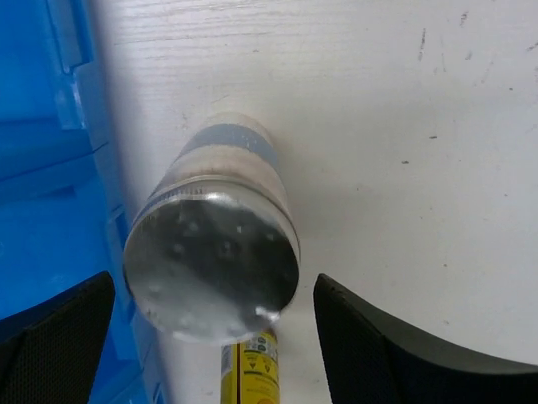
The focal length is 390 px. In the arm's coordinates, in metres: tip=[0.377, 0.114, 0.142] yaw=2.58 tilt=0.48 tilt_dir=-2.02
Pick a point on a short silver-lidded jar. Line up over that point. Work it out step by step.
Short silver-lidded jar: pixel (212, 249)
Where the gripper would land: (212, 281)
Error right in the image ≈ 0.002 m
Error up in the image ≈ 0.024 m
Image right, in the arm's axes = (cos(yaw), sin(yaw)) = (cos(2.58), sin(2.58)) = (-0.846, 0.533)
Image up, in the arm's axes = (-sin(yaw), cos(yaw)) = (-0.533, -0.846)
Move = error right · image right + error up · image up = 0.002 · (-0.846, 0.533) + 0.024 · (-0.533, -0.846) = (-0.014, -0.019) m
Target = tip + move = (0.377, 0.114) + (-0.014, -0.019) = (0.363, 0.095) m
Distance to move = √((-0.014)² + (-0.019)²) = 0.024 m
Lined up to begin with (within 0.02 m)? 0.024 ≥ 0.02, so no
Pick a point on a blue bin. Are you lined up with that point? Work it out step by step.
Blue bin: pixel (16, 211)
Where the gripper would land: (212, 281)
Error right in the image ≈ -0.156 m
Error up in the image ≈ -0.021 m, ignoring height (the point only appears above the landing spot because of the viewpoint)
Image right, in the arm's axes = (cos(yaw), sin(yaw)) = (cos(2.58), sin(2.58)) = (-0.846, 0.533)
Image up, in the arm's axes = (-sin(yaw), cos(yaw)) = (-0.533, -0.846)
Move = error right · image right + error up · image up = -0.156 · (-0.846, 0.533) + (-0.021) · (-0.533, -0.846) = (0.143, -0.065) m
Target = tip + move = (0.377, 0.114) + (0.143, -0.065) = (0.520, 0.049) m
Distance to move = √(0.143² + (-0.065)²) = 0.157 m
Lined up (within 0.02 m)? 0.157 ≥ 0.02, so no
